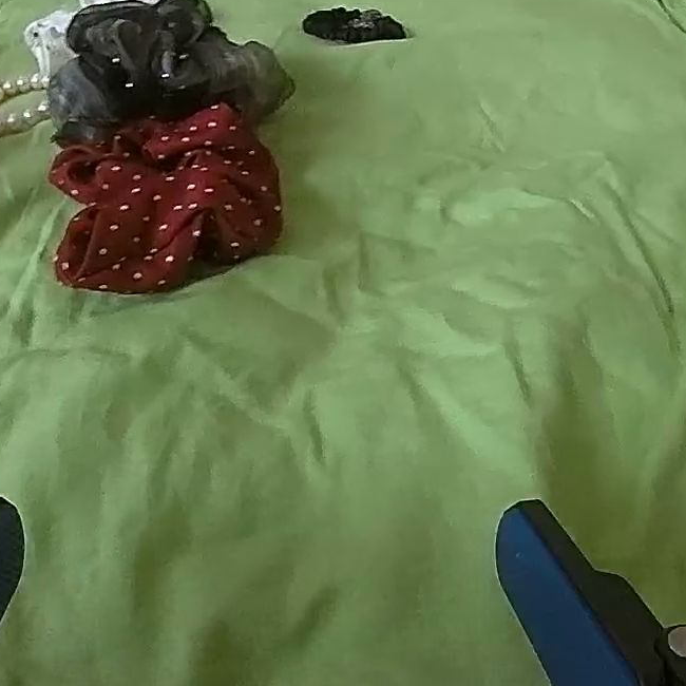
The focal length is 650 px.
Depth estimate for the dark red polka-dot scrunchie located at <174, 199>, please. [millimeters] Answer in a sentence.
From where the picture was taken, the dark red polka-dot scrunchie located at <174, 199> is about 195mm away.

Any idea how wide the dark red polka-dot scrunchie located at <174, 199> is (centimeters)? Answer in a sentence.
The breadth of the dark red polka-dot scrunchie located at <174, 199> is about 7.1cm.

